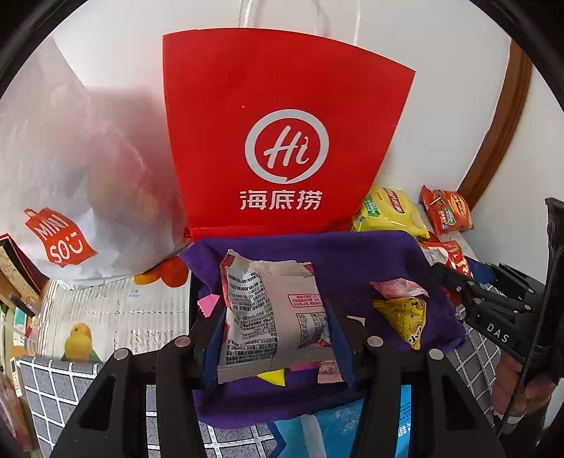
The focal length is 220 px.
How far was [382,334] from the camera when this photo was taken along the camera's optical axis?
0.230m

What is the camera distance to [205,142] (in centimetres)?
17.6

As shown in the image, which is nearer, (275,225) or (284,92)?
(284,92)

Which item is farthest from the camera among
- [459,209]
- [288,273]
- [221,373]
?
[459,209]

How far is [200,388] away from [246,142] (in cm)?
19.1

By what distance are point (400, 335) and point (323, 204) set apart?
0.195 meters

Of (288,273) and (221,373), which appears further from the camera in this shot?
(288,273)

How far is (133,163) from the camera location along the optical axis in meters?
0.192

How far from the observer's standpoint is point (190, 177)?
0.201 meters

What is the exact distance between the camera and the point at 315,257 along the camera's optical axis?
29.7 cm

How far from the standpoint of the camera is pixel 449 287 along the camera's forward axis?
0.140 metres

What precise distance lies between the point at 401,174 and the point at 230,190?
36.3 cm

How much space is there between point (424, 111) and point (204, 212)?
1.364 ft

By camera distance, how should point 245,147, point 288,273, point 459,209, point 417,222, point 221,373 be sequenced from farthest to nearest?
point 459,209
point 417,222
point 245,147
point 288,273
point 221,373

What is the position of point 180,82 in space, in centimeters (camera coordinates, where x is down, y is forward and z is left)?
(-13.0, 12.5, 7.8)

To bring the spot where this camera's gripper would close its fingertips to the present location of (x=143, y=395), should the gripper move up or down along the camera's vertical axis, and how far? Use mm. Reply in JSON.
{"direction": "down", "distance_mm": 23}

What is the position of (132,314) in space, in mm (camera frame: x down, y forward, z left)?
(87, 215, 181)

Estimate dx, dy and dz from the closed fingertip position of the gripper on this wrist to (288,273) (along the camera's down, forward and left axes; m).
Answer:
(-0.017, 0.002, -0.007)

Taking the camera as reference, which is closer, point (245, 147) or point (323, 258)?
point (245, 147)

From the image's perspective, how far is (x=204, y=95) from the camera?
140mm

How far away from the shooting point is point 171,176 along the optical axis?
10.52 inches

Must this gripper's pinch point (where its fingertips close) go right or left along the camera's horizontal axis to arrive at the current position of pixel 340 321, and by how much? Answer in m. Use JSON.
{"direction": "right", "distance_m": 0.029}

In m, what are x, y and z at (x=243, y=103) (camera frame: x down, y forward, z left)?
(-0.119, 0.154, 0.029)

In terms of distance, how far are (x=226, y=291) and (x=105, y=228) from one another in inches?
6.46

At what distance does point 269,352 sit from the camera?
0.314ft

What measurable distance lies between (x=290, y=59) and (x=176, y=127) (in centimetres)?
11.3

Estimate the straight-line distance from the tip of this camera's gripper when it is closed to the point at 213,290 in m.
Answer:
0.112
